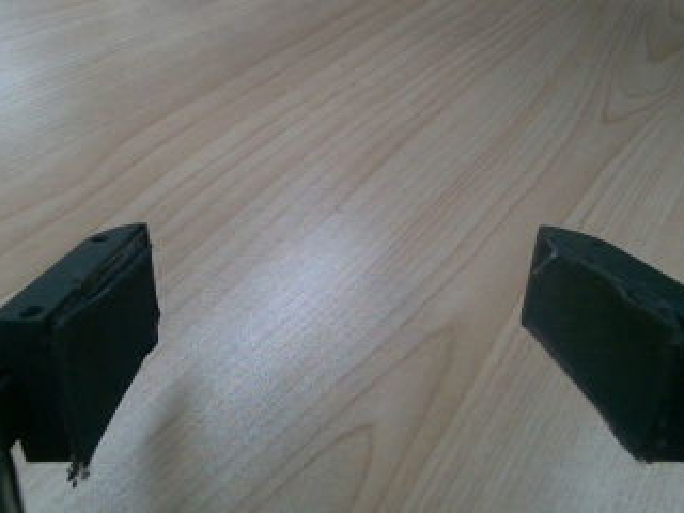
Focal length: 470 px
Is the point at (206, 255) nearer the camera than the point at (82, 443), or is it the reverse?
The point at (82, 443).
What distance is the point at (655, 210) from the camera at in centimetres?
18.9 centimetres.
What is the true 3D distance from the point at (368, 199) to the point at (206, 255) in centimetres?
6.1 centimetres.
From where this photo was taken, how far away is the point at (349, 122) in centimetres?
19.0 centimetres.
So is the point at (178, 400) further from the camera than 30 centimetres, would you say? (Y/N)
N.
